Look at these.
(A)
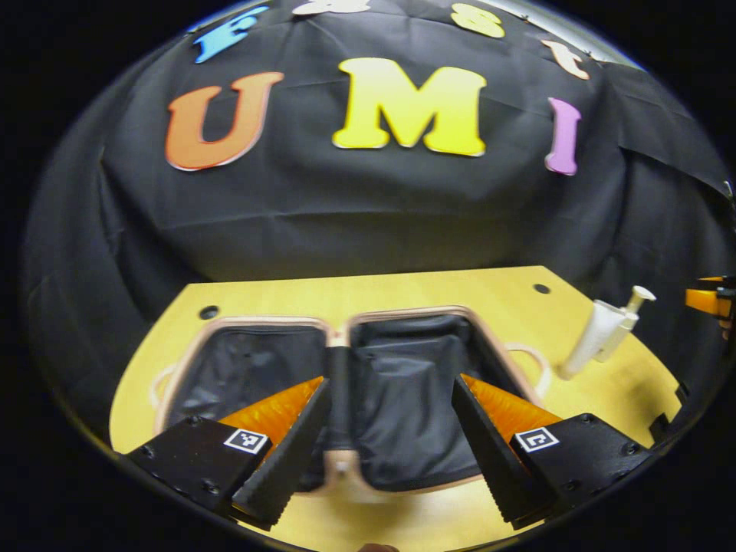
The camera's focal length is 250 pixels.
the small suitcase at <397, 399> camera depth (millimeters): 267
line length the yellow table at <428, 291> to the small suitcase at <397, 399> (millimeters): 309
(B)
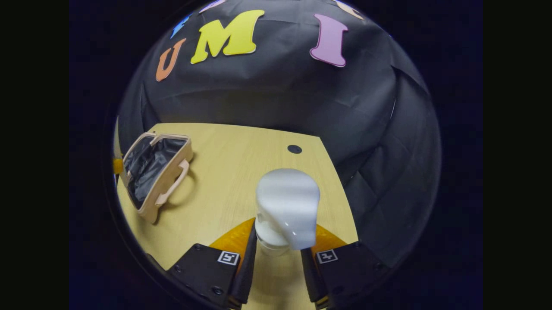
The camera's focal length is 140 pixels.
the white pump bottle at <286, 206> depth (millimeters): 84
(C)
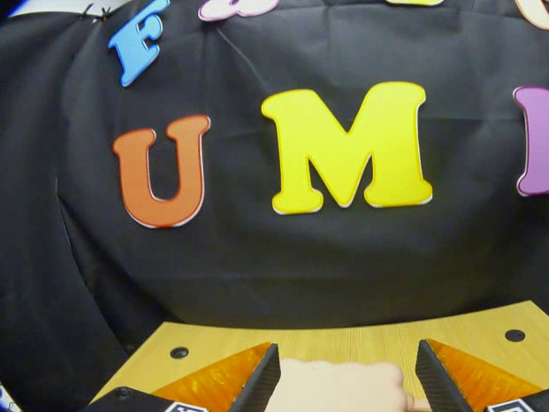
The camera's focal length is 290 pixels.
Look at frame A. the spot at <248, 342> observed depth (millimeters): 317
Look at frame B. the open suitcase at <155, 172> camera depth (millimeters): 348
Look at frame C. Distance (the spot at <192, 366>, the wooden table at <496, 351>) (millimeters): 730
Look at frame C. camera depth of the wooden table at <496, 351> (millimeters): 402
